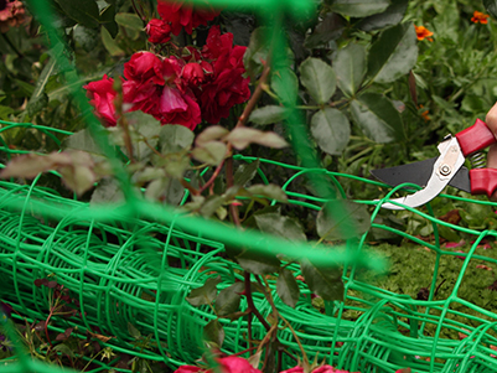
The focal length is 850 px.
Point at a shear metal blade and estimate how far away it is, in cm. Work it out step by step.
Position in the image: (419, 175)
Edges: (372, 171), (469, 177)
Apparent size = sqrt((469 - 372)**2 + (177 - 171)**2) = 97 px
Physical size ~ 8.7 cm
Distance = focal length * physical size / apparent size = 850 * 8.7 / 97 = 76.2 cm
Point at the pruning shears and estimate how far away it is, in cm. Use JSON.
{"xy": [479, 176], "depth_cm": 76.3}
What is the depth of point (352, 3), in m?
0.69
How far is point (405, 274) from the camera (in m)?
0.92
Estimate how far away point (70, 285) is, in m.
0.75
